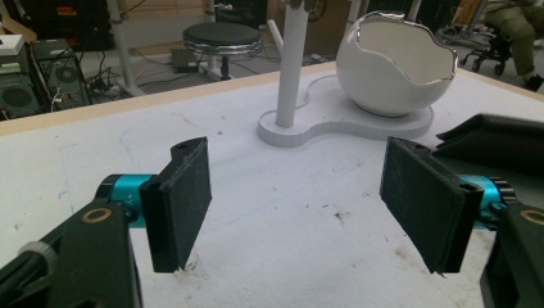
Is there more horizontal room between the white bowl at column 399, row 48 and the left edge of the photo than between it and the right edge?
yes

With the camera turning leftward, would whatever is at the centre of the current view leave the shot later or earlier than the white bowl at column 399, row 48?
later

